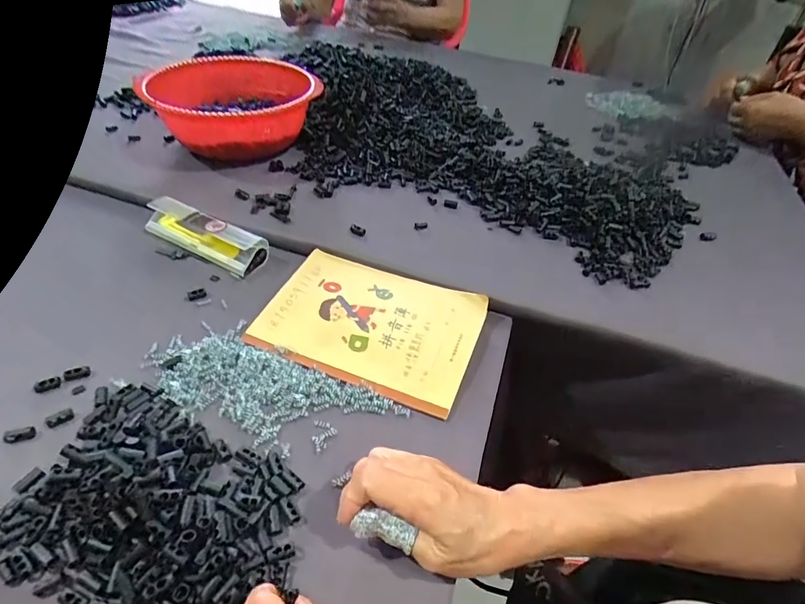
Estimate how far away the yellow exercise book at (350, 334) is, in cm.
44.0
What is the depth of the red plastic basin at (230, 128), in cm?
64.6
